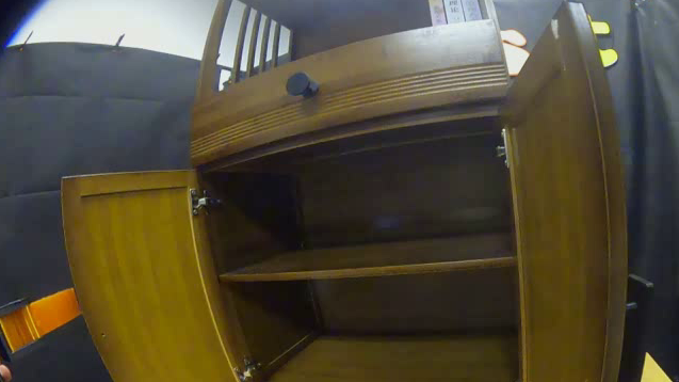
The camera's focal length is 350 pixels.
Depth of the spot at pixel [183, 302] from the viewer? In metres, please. 0.548 m.
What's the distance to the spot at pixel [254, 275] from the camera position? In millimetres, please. Estimated at 588 mm.
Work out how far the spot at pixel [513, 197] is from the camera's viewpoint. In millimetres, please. Its depth is about 364 mm.
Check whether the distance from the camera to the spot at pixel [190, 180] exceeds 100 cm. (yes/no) no
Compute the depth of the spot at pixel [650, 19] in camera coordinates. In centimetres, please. Roughly 65.8 cm.
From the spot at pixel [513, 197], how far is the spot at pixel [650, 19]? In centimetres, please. Best guess: 109.7 cm.
